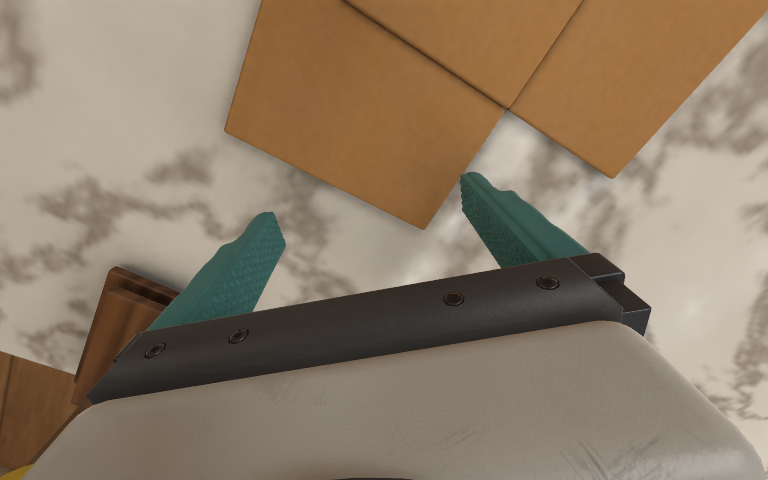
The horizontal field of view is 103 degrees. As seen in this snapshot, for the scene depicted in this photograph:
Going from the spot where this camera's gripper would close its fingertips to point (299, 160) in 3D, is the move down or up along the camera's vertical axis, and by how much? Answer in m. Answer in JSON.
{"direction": "up", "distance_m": 0.031}

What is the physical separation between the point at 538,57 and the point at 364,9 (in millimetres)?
94

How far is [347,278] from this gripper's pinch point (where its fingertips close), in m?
0.073

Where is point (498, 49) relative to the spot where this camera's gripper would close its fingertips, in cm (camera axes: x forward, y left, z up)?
(-2.3, -6.9, 8.3)

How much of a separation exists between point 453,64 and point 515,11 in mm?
37

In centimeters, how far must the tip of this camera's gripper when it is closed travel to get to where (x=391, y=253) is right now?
5.3

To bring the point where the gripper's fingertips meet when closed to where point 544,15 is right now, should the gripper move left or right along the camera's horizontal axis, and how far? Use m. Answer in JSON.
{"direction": "right", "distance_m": 0.090}

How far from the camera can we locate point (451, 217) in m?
0.216

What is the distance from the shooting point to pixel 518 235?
0.108 metres

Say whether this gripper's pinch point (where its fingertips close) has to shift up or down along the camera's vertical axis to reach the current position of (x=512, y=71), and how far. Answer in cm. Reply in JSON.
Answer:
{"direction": "up", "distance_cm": 7.4}

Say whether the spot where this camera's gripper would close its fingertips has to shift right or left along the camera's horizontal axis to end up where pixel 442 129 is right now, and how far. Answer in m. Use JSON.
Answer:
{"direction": "right", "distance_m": 0.044}

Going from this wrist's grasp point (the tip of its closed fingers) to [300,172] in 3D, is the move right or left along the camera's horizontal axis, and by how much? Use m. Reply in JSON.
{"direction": "left", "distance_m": 0.045}

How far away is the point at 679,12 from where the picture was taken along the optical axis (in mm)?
158

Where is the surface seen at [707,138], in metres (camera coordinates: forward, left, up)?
(0.195, -0.205, 0.064)

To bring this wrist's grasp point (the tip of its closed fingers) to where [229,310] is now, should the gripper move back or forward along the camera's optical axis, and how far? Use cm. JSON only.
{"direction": "back", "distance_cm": 6.3}

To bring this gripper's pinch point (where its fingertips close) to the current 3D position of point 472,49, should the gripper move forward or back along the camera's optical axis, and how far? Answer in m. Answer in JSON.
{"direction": "back", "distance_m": 0.024}

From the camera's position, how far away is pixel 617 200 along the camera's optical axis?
0.701 feet

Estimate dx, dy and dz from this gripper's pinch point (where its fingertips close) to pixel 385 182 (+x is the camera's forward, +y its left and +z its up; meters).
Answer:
(0.012, -0.010, 0.020)

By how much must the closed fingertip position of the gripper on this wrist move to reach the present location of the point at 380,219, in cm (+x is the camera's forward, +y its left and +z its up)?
(3.0, -0.6, -0.3)

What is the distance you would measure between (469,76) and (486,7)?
31 millimetres
